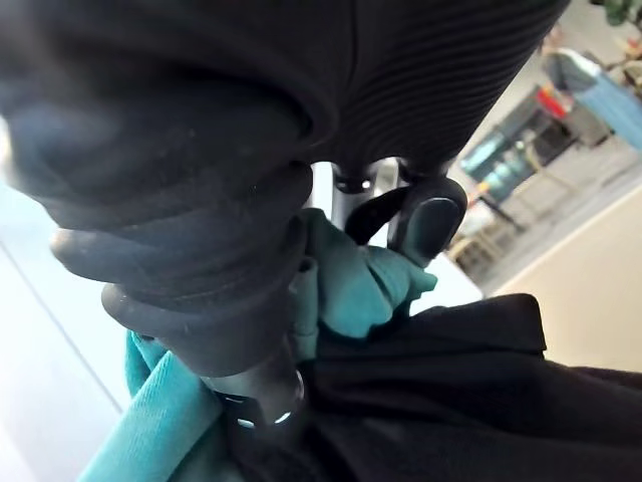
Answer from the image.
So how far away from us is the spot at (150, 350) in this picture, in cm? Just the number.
9.0

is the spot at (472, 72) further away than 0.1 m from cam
no

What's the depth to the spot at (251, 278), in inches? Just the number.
2.3

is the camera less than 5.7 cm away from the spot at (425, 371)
no

